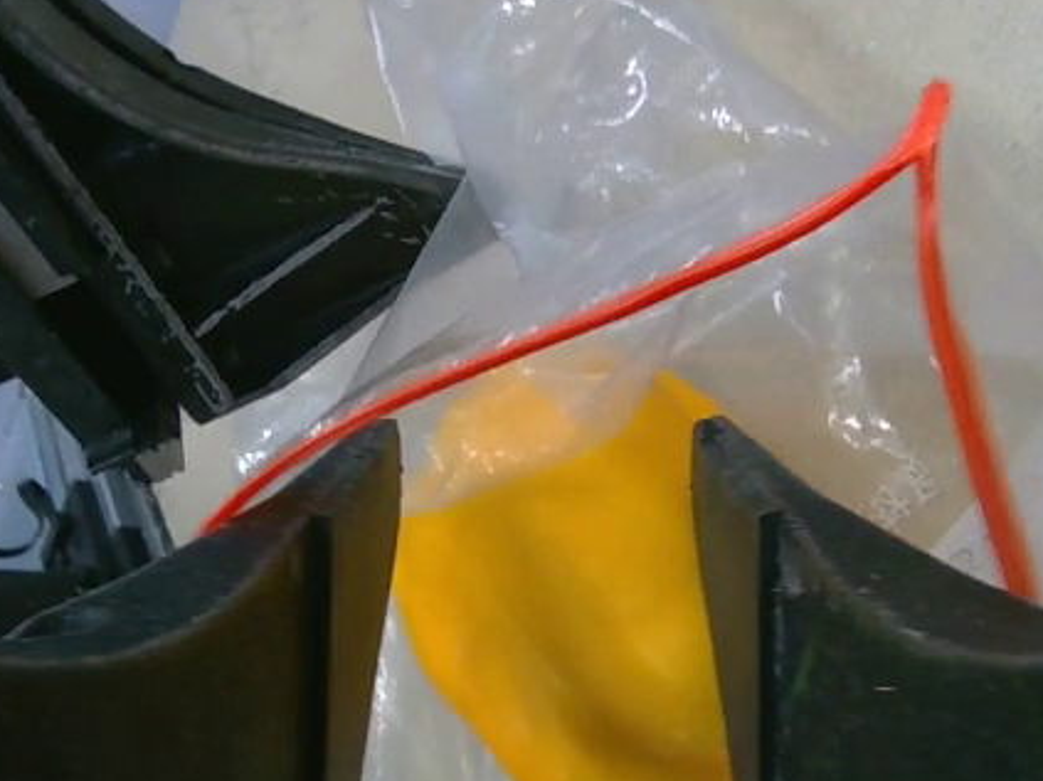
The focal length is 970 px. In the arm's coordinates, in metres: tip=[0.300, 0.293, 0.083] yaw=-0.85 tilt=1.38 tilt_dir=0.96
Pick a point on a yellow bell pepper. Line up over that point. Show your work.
Yellow bell pepper: pixel (548, 592)
Where the gripper would land: (814, 494)
Error right in the picture ≈ -0.023 m
Error up in the picture ≈ -0.020 m
Picture right, in the arm's axes = (cos(yaw), sin(yaw)) = (cos(-0.85), sin(-0.85)) = (0.660, -0.751)
Picture up, in the arm's axes = (-sin(yaw), cos(yaw)) = (0.751, 0.660)
Move = error right · picture right + error up · picture up = -0.023 · (0.660, -0.751) + (-0.020) · (0.751, 0.660) = (-0.030, 0.004) m
Target = tip + move = (0.300, 0.293) + (-0.030, 0.004) = (0.270, 0.297) m
Distance to move = √((-0.030)² + 0.004²) = 0.030 m
Already lined up (within 0.02 m)? 0.030 ≥ 0.02, so no
